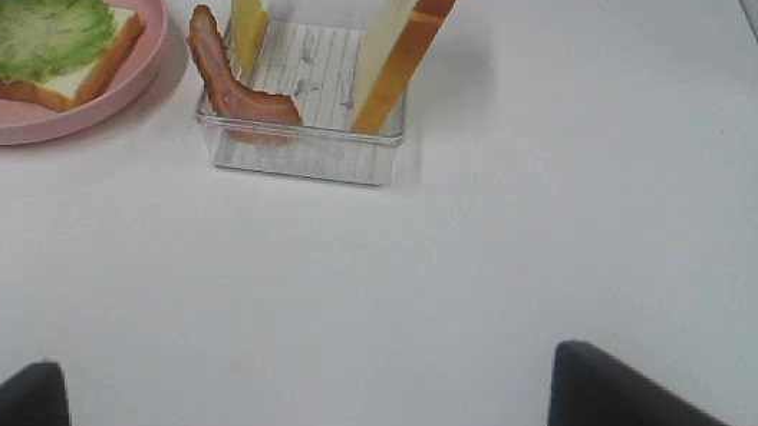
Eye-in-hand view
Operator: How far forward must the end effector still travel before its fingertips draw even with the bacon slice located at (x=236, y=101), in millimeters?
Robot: Close to 362 millimeters.
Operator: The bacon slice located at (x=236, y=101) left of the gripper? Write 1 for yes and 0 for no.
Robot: 1
